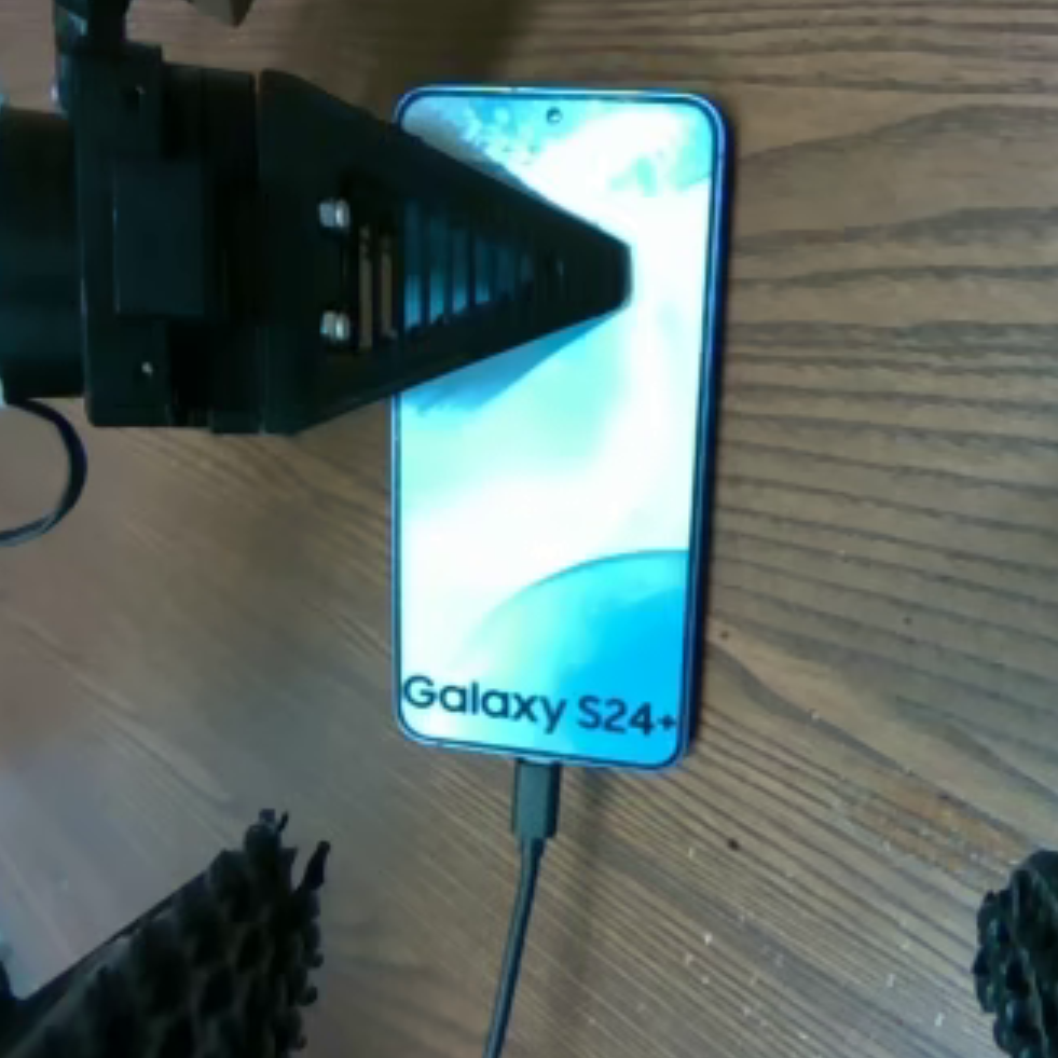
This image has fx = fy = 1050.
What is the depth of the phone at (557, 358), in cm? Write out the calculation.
Actual size ~ 15.8 cm
Endpoints: (549, 757), (563, 91)
Size in pixels = sqrt((563 - 549)**2 + (757 - 91)**2) = 666 px
Distance from the camera = focal length * actual size / size in pixels = 1050 * 15.8 / 666 = 24.9 cm
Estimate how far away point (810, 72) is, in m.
0.22
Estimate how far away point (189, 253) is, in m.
0.18
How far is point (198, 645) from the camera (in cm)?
43.7
